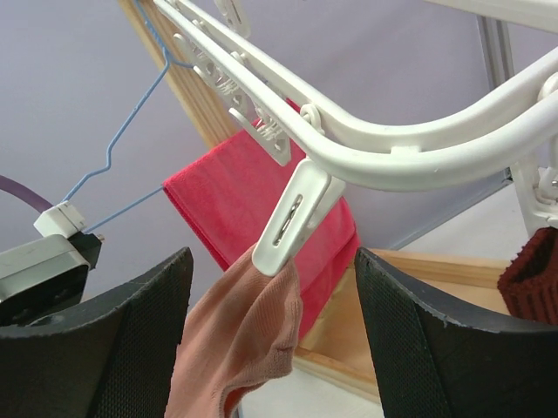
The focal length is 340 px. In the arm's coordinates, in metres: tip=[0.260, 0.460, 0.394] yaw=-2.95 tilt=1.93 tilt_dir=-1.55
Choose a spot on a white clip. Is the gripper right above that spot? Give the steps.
White clip: at (312, 192)
Spot straight below the gripper: (272, 257)
Error right in the picture: about 0.028 m
Error up in the picture: about -0.003 m
Picture right, in the arm's axes = (cos(yaw), sin(yaw)) = (cos(-2.95), sin(-2.95)) = (-0.982, -0.190)
Picture up, in the arm's axes = (-sin(yaw), cos(yaw)) = (0.190, -0.982)
Move = error right * picture right + error up * picture up = 0.028 * (-0.982, -0.190) + (-0.003) * (0.190, -0.982) = (-0.028, -0.002) m
Goal = tip + move = (0.260, 0.460) + (-0.028, -0.002) = (0.232, 0.458) m
Length of the move = sqrt((-0.028)^2 + (-0.002)^2) = 0.028 m
Lined up (within 0.02 m)? 0.028 >= 0.02, so no
